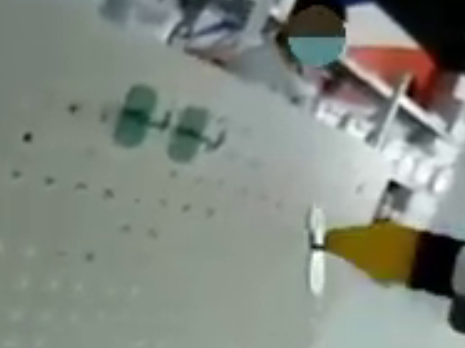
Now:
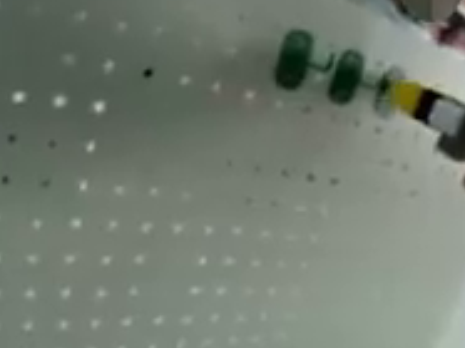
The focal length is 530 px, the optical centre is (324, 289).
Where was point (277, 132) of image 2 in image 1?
[143, 194]
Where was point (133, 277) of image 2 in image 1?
[9, 330]
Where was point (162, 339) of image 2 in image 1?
out of view
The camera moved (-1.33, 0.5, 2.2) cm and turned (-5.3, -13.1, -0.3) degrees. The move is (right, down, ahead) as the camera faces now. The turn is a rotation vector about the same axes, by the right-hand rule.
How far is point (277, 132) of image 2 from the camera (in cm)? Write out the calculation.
Match in image 1: (143, 194)
Lens distortion: too large to triangulate
Depth ≈ 37.4 cm
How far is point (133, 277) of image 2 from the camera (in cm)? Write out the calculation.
Match in image 1: (9, 330)
Lens distortion: too large to triangulate
Depth ≈ 36.2 cm
